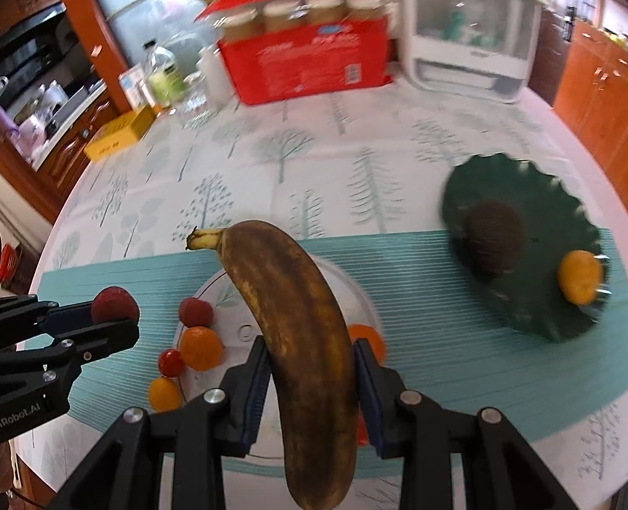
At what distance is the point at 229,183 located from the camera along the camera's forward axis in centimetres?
35.1

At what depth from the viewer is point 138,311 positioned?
14.3 cm

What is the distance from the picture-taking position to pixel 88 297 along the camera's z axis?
29.4 cm

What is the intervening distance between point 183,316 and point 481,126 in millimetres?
497

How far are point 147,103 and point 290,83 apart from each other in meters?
0.382

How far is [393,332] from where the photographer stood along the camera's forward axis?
0.226 meters

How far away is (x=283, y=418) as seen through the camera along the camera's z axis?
98 mm

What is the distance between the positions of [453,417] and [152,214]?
1.353ft

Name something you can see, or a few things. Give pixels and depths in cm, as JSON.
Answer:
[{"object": "white plate", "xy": [356, 298], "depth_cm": 24.7}, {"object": "avocado", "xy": [494, 244], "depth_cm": 20.2}, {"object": "strawberry", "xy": [114, 305], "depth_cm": 12.8}, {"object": "tree-print cloth", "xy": [293, 151], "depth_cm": 36.7}, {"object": "brown overripe banana", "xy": [306, 345], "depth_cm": 9.7}, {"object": "yellow box", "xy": [118, 135], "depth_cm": 46.9}]

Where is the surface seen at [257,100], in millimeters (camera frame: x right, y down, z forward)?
(-102, -288, 448)

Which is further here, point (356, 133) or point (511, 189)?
point (356, 133)

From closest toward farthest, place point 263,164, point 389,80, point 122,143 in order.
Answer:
1. point 263,164
2. point 389,80
3. point 122,143

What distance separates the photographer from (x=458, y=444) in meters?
0.060

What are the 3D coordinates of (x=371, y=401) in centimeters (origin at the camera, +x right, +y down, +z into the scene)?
(1.9, 4.7, 7.9)

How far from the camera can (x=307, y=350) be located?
0.317 ft

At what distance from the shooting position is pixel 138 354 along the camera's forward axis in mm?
244

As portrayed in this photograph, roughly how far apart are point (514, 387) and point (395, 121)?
383 millimetres

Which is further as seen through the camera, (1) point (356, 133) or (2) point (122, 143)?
(2) point (122, 143)
